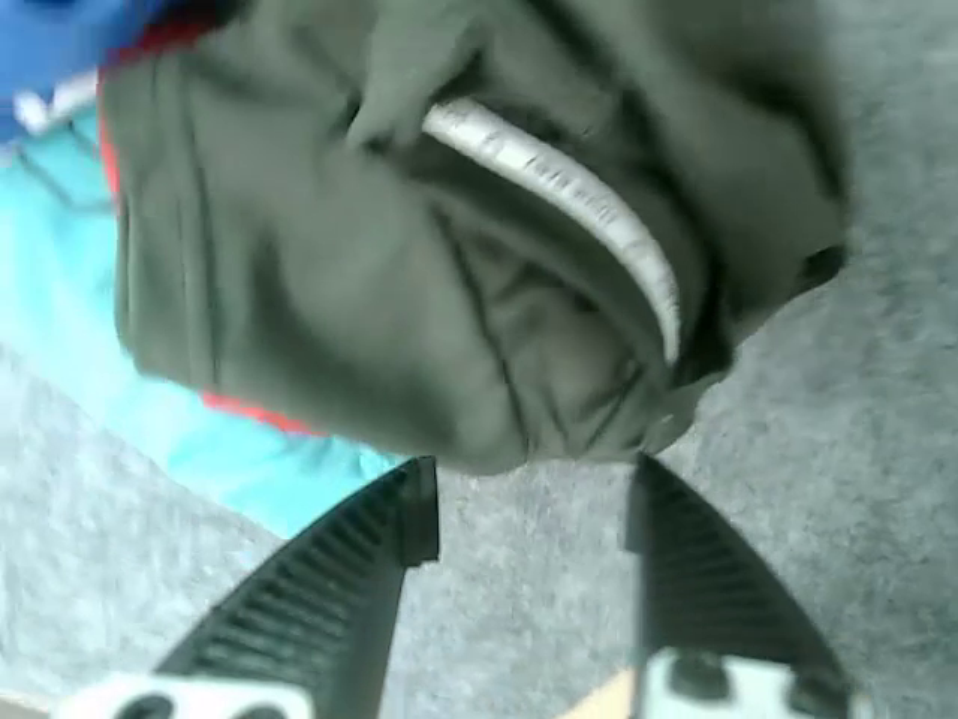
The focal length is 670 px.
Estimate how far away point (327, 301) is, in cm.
16.7
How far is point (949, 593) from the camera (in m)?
0.231
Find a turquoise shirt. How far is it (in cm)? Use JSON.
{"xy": [90, 331], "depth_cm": 21.1}
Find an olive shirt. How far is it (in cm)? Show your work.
Location: (391, 270)
Edges: (119, 237), (844, 237)
Span in pixels = 844 - 119 = 725 px
Real span ≈ 17.0 cm
Distance from the camera = focal length × real span / span in pixels = 670 × 17.0 / 725 = 15.7 cm
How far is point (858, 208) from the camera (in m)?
0.215
